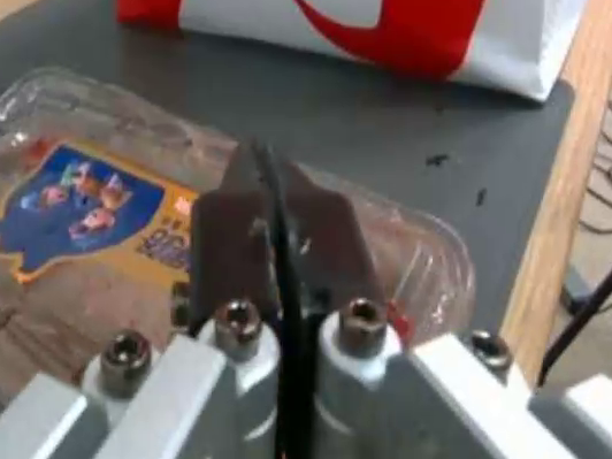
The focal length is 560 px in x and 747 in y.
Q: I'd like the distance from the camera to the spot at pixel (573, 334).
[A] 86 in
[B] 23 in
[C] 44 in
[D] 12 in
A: [C] 44 in
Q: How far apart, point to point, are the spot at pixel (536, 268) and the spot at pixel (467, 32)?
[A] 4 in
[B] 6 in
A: [A] 4 in
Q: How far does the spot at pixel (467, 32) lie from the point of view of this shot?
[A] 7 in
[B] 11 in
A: [B] 11 in
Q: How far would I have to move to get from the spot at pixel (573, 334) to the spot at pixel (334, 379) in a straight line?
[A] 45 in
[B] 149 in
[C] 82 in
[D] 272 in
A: [A] 45 in
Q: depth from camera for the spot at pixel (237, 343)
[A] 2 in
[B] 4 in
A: [B] 4 in
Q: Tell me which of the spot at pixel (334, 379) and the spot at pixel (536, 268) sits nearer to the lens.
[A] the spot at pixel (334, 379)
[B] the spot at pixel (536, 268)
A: [A] the spot at pixel (334, 379)
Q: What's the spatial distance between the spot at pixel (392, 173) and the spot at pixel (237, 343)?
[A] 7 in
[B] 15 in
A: [A] 7 in
